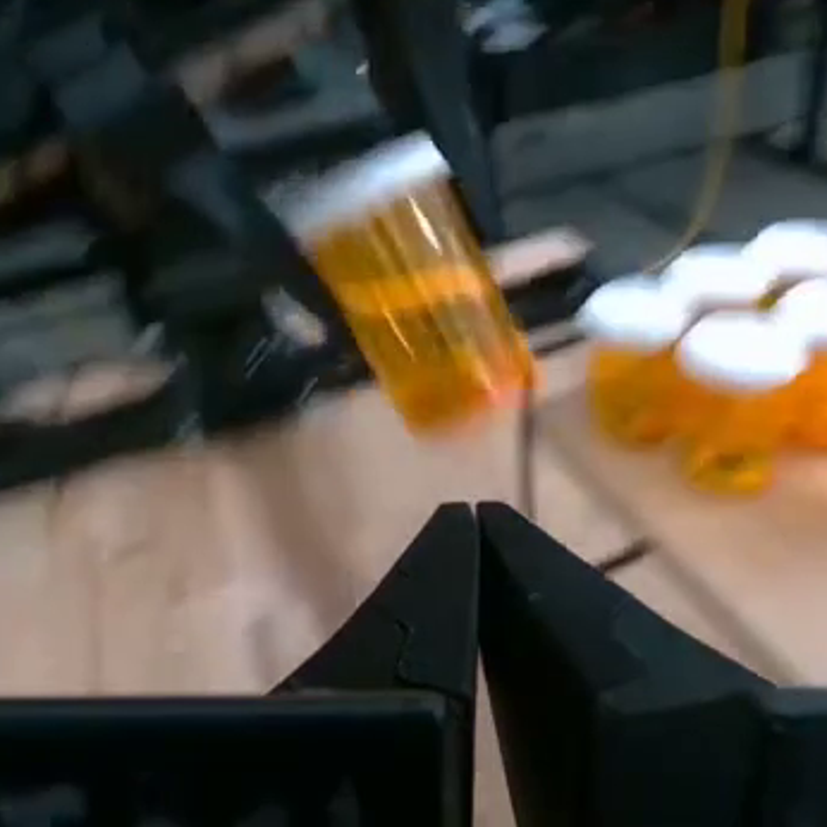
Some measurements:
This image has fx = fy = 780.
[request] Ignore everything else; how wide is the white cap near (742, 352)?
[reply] 4.8cm.
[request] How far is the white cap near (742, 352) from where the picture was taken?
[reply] 29.9cm.
